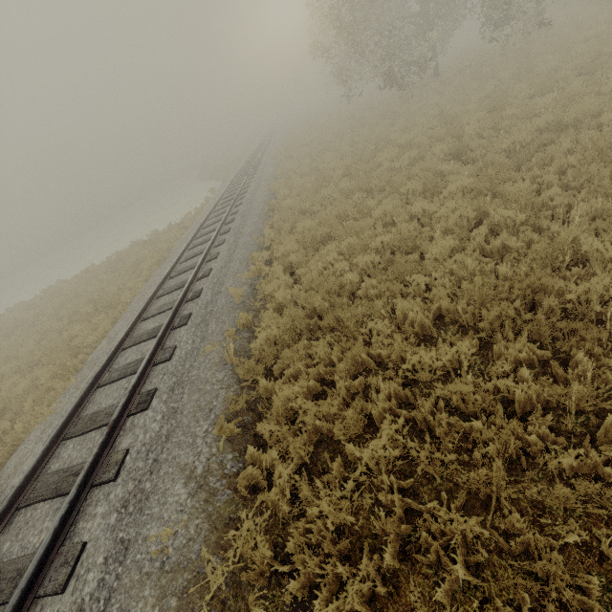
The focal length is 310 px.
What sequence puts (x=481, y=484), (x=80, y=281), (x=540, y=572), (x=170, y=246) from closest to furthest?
(x=540, y=572) → (x=481, y=484) → (x=170, y=246) → (x=80, y=281)

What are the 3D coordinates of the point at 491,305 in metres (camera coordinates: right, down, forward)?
(2.78, -0.01, 4.59)

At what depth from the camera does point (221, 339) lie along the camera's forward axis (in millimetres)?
6559

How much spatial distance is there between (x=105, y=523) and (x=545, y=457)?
5.23 metres

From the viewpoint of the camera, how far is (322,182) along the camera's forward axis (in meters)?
13.7

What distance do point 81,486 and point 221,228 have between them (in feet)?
34.5

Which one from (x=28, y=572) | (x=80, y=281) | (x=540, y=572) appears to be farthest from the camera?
(x=80, y=281)

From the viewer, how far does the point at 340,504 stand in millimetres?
3367

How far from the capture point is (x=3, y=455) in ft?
23.4

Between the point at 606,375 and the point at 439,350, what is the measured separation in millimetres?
1664

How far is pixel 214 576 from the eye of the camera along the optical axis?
319 centimetres

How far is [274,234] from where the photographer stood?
32.9ft

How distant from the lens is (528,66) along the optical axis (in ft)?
43.9

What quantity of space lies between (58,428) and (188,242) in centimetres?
891

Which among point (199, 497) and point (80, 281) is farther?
point (80, 281)

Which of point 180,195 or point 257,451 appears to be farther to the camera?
point 180,195

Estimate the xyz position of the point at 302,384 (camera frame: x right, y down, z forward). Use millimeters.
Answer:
(-53, 1257, 4875)

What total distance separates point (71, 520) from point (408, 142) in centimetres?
1474

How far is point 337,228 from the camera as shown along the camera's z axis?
8.55m

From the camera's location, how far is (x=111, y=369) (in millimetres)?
7344

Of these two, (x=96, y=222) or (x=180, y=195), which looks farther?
(x=96, y=222)

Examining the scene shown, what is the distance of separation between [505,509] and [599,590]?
71 cm

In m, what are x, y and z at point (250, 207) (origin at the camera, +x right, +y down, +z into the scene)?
(-2.70, -4.73, 14.78)
